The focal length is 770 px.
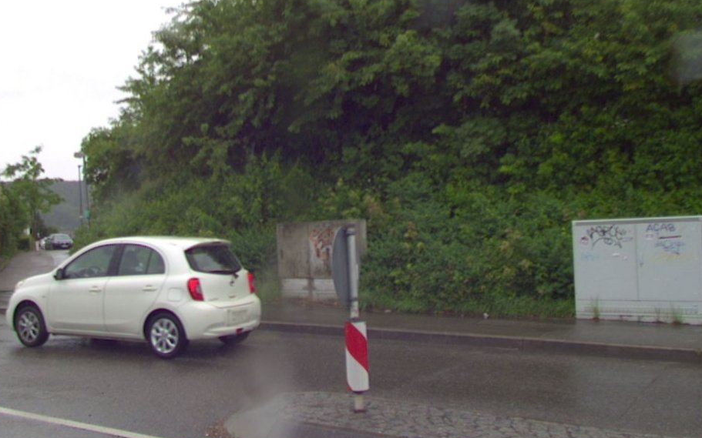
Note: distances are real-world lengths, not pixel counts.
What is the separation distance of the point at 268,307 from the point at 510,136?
8.97 m

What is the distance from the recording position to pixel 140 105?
22.0 meters

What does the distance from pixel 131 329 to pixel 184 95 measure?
11.2 m

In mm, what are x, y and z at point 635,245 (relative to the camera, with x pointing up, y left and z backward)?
(-387, -4221, -12383)

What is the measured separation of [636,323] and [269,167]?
8.52 m

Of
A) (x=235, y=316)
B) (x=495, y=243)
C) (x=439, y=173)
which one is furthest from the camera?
(x=439, y=173)

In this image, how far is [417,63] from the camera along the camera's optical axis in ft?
52.2

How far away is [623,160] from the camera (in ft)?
52.5

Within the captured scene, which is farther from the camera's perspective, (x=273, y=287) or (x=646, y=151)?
(x=646, y=151)

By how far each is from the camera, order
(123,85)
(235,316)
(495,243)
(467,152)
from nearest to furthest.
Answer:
(235,316), (495,243), (467,152), (123,85)

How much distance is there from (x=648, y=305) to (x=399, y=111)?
6.84m

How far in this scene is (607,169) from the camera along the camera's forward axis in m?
16.7

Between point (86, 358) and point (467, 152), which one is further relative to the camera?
point (467, 152)

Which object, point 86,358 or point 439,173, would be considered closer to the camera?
point 86,358

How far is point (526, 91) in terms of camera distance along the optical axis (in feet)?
52.3

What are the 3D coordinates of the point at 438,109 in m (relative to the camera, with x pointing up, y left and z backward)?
(2.27, -1.82, -16.90)

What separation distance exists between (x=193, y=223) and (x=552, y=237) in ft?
30.2

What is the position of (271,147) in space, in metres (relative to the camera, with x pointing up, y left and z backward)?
(1.77, 2.04, -19.46)

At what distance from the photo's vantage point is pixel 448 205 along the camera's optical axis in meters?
15.9

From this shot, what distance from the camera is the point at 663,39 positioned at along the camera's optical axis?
607 inches

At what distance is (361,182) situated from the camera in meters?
17.2

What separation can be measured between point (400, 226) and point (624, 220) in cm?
410

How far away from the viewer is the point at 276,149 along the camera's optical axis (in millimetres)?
19383
